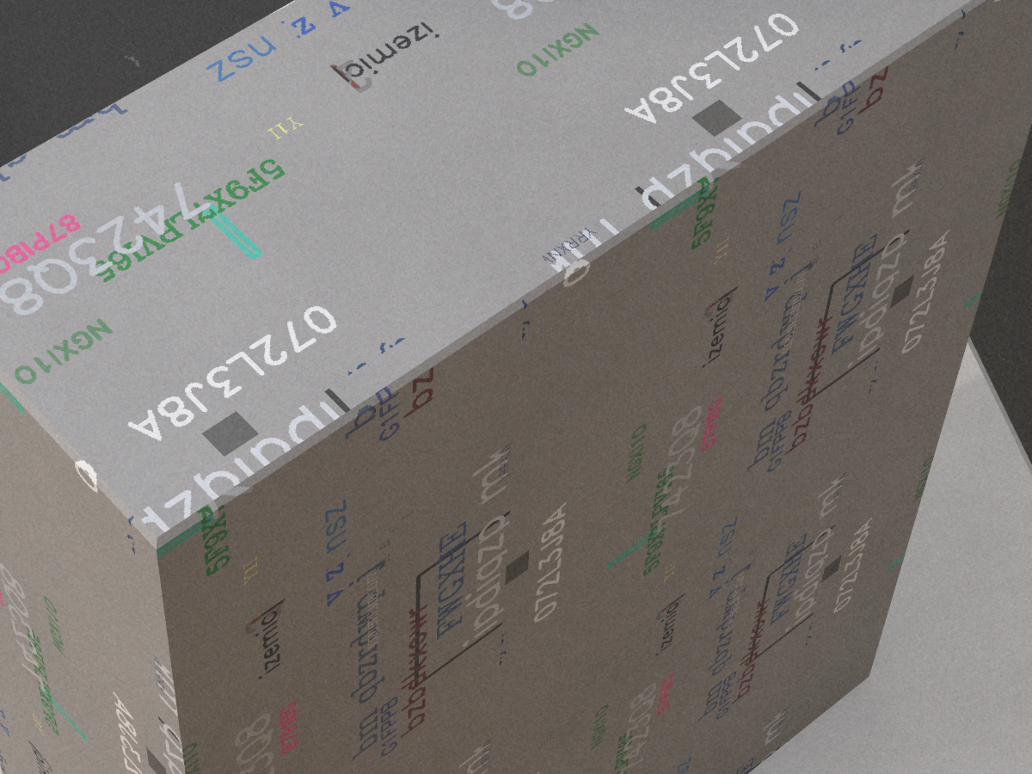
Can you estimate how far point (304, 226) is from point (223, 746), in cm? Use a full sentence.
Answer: A string stretched from point (223, 746) to point (304, 226) would measure 6.9 cm.
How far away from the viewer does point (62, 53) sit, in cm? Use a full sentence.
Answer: Point (62, 53) is at a depth of 60.8 cm.
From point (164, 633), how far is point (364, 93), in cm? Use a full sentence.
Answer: The distance separating point (164, 633) and point (364, 93) is roughly 7.5 cm.
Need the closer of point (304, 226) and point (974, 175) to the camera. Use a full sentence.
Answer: Checking point (304, 226) against point (974, 175), the one with less depth is point (304, 226).
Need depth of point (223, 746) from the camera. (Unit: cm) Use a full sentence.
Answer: Relative to the camera, point (223, 746) sits at a depth of 33.3 cm.
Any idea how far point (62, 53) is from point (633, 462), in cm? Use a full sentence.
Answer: The Euclidean distance from point (62, 53) to point (633, 462) measures 28.7 cm.
